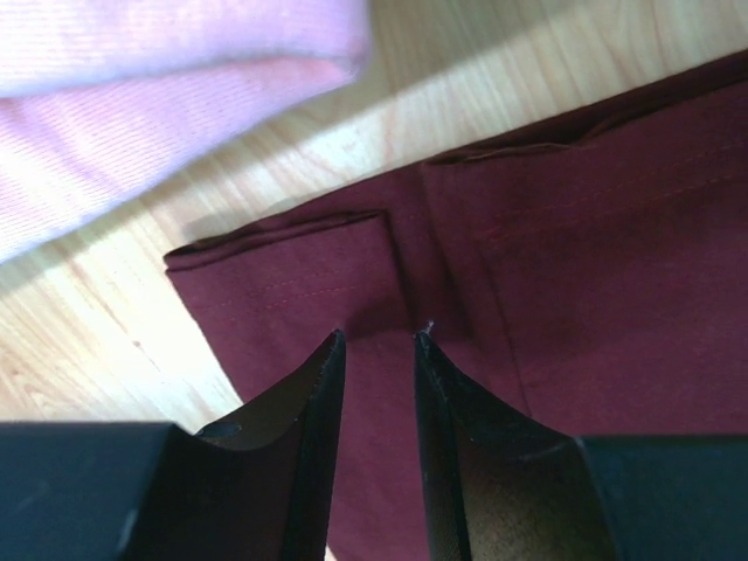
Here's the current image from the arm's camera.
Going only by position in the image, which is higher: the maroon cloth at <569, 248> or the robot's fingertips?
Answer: The maroon cloth at <569, 248>
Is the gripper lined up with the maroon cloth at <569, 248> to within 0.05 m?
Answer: No
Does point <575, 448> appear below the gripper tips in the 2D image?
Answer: Yes
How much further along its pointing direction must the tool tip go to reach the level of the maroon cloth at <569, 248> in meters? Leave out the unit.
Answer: 0.009
